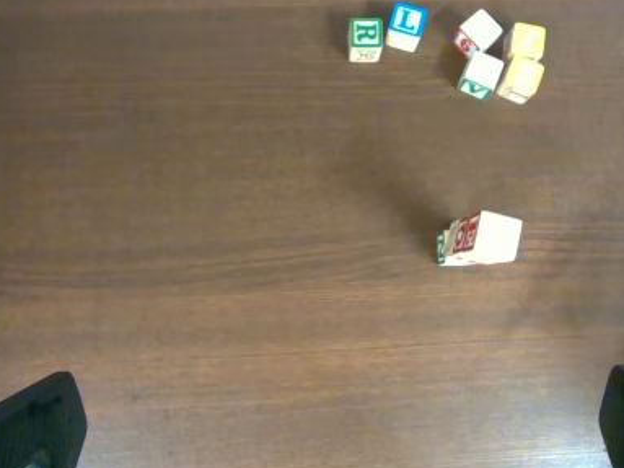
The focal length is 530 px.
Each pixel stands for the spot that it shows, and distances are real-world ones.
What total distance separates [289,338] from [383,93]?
247mm

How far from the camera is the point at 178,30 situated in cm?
51.6

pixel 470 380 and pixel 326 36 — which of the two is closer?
pixel 470 380

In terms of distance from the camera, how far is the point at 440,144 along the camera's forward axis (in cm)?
50.0

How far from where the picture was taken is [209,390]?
472mm

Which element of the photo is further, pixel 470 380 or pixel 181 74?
pixel 181 74

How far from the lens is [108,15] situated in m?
0.518

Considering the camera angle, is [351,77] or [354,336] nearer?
[354,336]

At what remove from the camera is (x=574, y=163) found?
19.58 inches

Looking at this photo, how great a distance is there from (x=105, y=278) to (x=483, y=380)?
35.1 centimetres

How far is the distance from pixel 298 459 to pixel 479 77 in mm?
378

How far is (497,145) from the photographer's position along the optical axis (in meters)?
0.500

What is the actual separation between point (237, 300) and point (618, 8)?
0.486 metres

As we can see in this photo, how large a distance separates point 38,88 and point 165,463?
14.19 inches

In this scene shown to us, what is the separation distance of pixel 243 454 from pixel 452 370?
19.6cm

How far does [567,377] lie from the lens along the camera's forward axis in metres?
0.472

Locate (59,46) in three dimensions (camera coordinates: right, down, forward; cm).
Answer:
(-24.1, -18.0, 51.3)

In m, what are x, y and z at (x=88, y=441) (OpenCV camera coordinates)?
(-0.189, 0.175, 0.467)

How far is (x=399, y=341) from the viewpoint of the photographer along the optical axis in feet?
1.564

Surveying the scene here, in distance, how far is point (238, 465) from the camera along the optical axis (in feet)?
1.524

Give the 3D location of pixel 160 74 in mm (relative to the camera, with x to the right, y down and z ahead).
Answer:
(-144, -153, 510)
